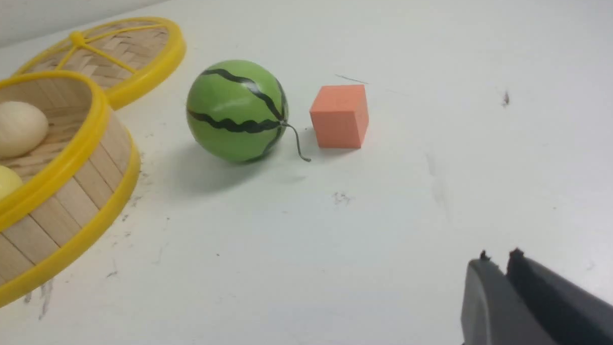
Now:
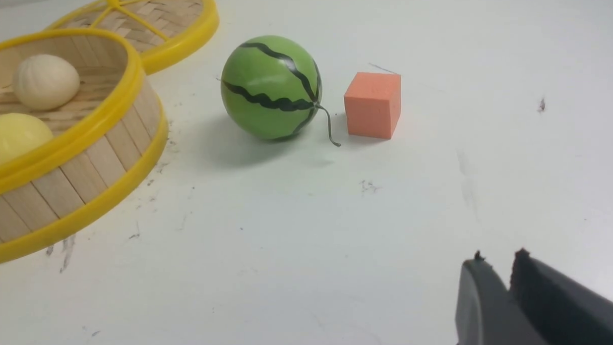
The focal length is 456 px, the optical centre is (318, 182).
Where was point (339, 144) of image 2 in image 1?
[309, 159]
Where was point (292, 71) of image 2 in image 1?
[255, 93]
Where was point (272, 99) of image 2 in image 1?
[237, 122]
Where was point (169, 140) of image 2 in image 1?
[142, 172]
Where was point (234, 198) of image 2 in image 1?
[210, 225]
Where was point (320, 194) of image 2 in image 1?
[294, 212]
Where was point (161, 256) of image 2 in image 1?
[139, 292]
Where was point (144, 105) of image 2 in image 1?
[112, 141]
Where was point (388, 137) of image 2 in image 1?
[358, 146]
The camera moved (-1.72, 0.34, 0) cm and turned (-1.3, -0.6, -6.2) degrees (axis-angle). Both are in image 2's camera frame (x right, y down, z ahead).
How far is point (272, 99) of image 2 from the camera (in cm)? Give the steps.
Same point in image 1: (237, 122)
Lens distortion: small
Without the rotation = (237, 122) rotated by (1.3, 0.6, 6.2) degrees = (249, 103)
Shift in x = 249 − 272 = -23 px
Pixels from centre = 249 − 318 = -69 px
Depth = (focal length × move right − pixels from centre × move ahead) ÷ shift = (456 × (-1.72) − (-69) × 0) ÷ (-23) = (-784.32 − 0) ÷ (-23) = -784.32 ÷ (-23) = 34.1 cm
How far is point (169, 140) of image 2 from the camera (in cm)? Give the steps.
Same point in image 1: (142, 172)
Lens distortion: small
Without the rotation = (142, 172) rotated by (1.3, 0.6, 6.2) degrees = (150, 143)
Shift in x = 150 − 169 = -19 px
Pixels from centre = 150 − 318 = -168 px
Depth = (focal length × move right − pixels from centre × move ahead) ÷ shift = (456 × (-1.72) − (-168) × 0) ÷ (-19) = (-784.32 − 0) ÷ (-19) = -784.32 ÷ (-19) = 41.3 cm
